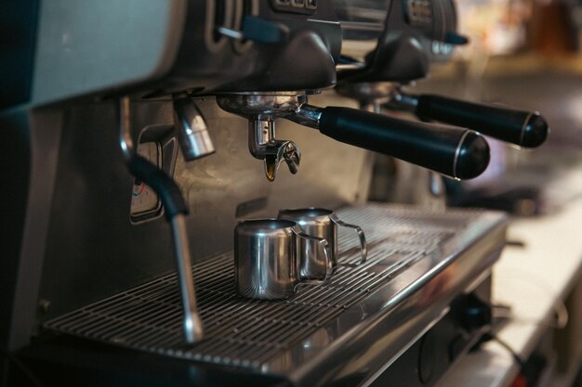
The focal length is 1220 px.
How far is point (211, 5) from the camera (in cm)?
93.9
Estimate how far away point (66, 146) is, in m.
1.02
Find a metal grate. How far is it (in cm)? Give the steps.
Location: (263, 319)
Endpoints: (47, 327), (475, 215)
Apparent size = sqrt((475 - 47)^2 + (327 - 215)^2) = 442 px
True size: about 40.0 cm
Depth = focal length * true size / apparent size = 1220 * 40.0 / 442 = 110.4 cm
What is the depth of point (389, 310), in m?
1.10
